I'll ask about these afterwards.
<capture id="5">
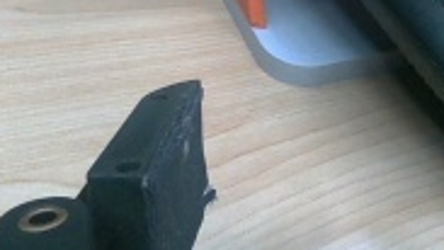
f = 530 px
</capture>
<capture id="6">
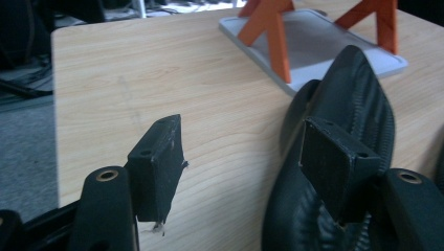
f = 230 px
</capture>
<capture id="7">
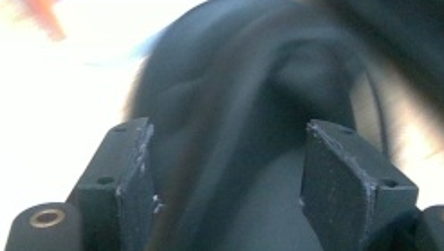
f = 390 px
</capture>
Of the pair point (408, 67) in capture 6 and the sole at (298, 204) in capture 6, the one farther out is point (408, 67) in capture 6.
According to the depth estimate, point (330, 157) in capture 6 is 3 inches from the camera.
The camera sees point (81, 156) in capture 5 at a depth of 8 inches.
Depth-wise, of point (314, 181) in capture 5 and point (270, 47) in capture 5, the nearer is point (314, 181) in capture 5.
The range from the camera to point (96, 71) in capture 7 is 9 inches.
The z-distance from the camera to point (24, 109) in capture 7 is 8 inches.
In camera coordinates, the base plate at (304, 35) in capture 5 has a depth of 9 inches.
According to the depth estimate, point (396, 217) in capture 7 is 3 inches from the camera.
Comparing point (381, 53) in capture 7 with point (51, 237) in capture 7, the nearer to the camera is point (51, 237) in capture 7.
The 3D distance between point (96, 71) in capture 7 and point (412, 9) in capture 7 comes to 7 inches.
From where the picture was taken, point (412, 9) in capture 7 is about 9 inches away.
